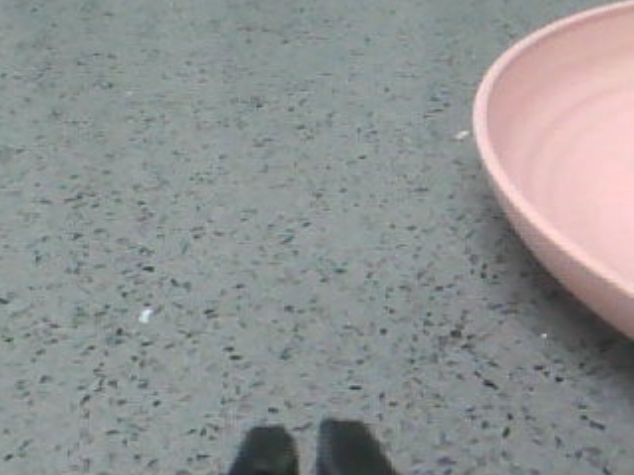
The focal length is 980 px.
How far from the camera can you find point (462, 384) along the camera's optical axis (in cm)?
19.7

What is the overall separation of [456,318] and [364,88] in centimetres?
12.4

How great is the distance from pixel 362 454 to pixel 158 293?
4.85 inches

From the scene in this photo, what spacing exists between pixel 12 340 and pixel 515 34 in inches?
8.92

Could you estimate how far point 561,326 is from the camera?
0.699 feet

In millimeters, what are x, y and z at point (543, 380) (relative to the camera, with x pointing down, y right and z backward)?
(29, 46, -198)

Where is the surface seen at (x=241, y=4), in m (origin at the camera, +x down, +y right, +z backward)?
(-0.091, -0.029, -0.384)

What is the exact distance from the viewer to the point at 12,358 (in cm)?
20.2

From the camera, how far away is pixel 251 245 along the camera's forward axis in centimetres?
23.9

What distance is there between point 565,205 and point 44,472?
140 millimetres

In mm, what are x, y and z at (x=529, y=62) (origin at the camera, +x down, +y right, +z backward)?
(-48, 59, -274)

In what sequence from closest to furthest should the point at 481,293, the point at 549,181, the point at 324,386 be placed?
the point at 324,386 → the point at 481,293 → the point at 549,181

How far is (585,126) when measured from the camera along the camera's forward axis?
0.28 metres

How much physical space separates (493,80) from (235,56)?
0.12m

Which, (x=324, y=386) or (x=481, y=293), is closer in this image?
(x=324, y=386)

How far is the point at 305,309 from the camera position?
0.715 ft

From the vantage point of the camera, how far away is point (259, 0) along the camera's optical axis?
389 millimetres

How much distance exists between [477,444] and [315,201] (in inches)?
3.70

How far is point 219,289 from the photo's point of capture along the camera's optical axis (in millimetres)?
224

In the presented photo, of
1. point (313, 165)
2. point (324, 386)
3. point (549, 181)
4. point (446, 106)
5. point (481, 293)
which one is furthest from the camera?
point (446, 106)

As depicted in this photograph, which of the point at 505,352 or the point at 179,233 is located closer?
the point at 505,352

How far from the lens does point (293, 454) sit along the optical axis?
0.11 m

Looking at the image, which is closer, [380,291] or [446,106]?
[380,291]
